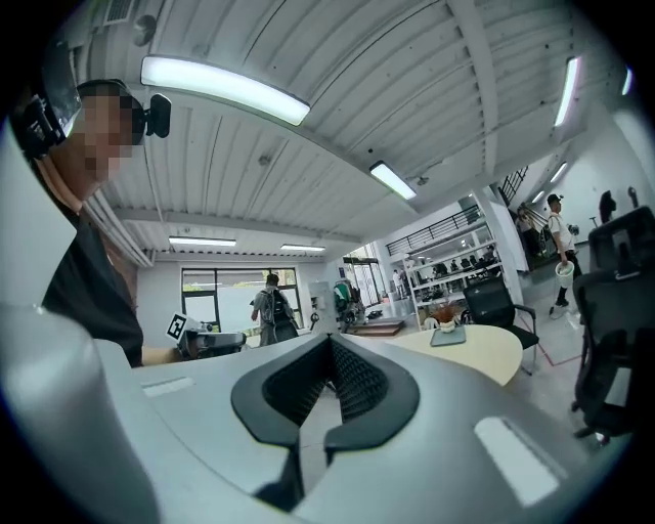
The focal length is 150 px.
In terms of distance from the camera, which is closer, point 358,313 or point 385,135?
point 385,135

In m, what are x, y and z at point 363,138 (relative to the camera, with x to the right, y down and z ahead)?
(0.420, -1.439, 1.554)

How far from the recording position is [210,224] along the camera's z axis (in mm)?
2197

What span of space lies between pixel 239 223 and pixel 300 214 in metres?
1.15

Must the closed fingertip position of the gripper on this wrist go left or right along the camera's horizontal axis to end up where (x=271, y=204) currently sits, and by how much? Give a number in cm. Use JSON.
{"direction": "left", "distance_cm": 95.4}

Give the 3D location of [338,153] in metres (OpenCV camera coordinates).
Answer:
(0.108, -1.207, 1.561)

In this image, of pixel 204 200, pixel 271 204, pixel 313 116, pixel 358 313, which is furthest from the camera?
pixel 358 313

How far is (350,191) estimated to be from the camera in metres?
2.57

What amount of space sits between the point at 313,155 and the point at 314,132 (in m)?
0.31

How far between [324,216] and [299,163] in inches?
60.52

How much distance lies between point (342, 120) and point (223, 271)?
455.9 cm

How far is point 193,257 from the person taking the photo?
328.4 centimetres

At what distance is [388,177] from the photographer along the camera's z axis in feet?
5.84

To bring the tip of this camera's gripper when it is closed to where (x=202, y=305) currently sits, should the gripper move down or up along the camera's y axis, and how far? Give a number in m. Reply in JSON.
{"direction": "down", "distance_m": 1.214}

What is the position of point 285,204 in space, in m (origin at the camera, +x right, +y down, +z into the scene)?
(-0.754, -0.939, 2.525)

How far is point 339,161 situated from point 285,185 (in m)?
0.92

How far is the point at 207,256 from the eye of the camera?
3522 mm

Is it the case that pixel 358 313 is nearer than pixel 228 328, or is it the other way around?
pixel 228 328

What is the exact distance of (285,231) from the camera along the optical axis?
3.15 meters

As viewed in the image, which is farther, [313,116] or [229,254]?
[229,254]

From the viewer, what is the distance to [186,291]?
10.496ft

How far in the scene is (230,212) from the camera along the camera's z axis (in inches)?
91.87

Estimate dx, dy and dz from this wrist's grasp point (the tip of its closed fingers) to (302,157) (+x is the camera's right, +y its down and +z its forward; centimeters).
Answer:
(-31.5, -129.6, 157.0)

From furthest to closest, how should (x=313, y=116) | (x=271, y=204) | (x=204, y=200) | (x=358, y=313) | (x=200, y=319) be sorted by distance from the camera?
(x=358, y=313) > (x=200, y=319) > (x=271, y=204) > (x=204, y=200) > (x=313, y=116)

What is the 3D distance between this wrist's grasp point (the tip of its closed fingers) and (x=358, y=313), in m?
6.18

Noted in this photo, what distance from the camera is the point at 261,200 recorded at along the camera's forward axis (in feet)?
7.40

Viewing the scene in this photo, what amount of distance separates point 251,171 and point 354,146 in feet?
4.37
